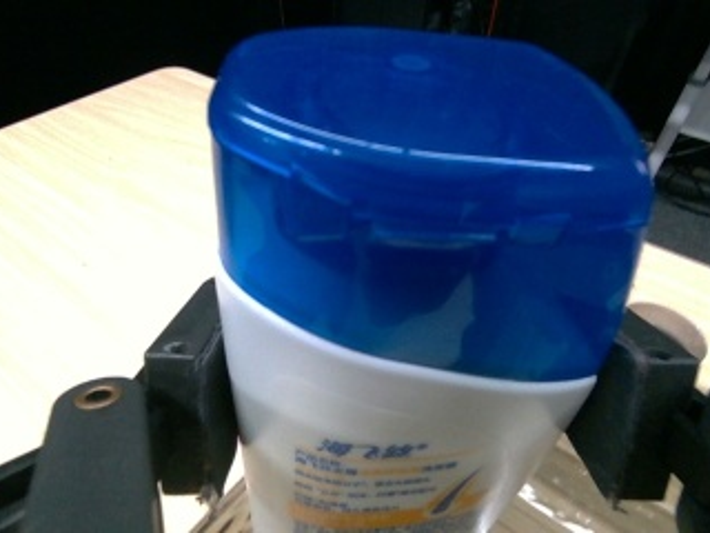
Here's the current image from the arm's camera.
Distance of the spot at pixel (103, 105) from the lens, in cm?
~47.4 cm
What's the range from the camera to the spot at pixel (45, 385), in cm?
~25.4 cm
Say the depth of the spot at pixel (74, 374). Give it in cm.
~26.0 cm
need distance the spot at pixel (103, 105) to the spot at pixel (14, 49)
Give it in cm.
~39.8 cm
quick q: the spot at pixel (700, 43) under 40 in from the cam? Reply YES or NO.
NO
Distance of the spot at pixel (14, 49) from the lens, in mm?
~718 mm
